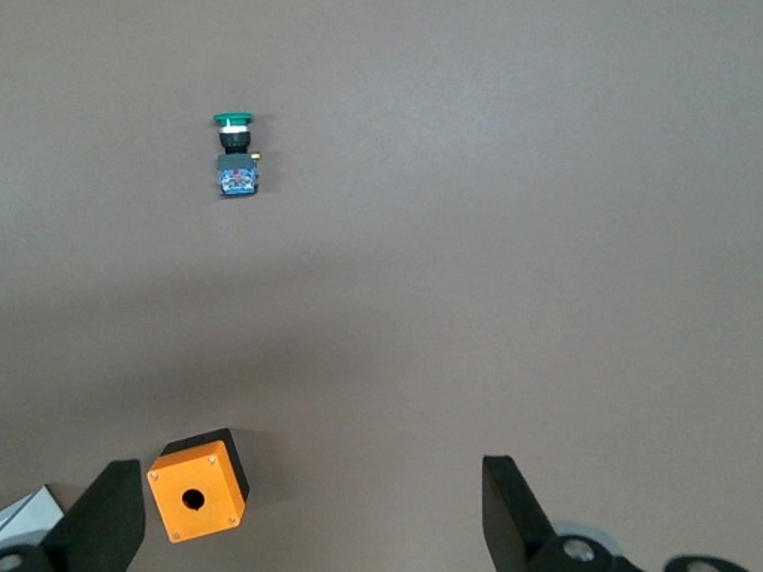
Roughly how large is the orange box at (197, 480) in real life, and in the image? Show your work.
Physical size ≈ 9.6 cm
Edge pixels: (184, 440), (214, 532)
Apparent size = sqrt((214 - 184)^2 + (532 - 440)^2) = 97 px
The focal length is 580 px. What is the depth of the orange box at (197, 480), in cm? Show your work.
Depth = focal length * physical size / apparent size = 580 * 9.6 / 97 = 57.4 cm
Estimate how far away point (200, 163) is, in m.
0.576
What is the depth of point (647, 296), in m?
0.594
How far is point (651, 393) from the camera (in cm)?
60.7
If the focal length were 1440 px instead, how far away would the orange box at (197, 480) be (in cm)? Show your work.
Depth = focal length * physical size / apparent size = 1440 * 9.6 / 97 = 142.5 cm
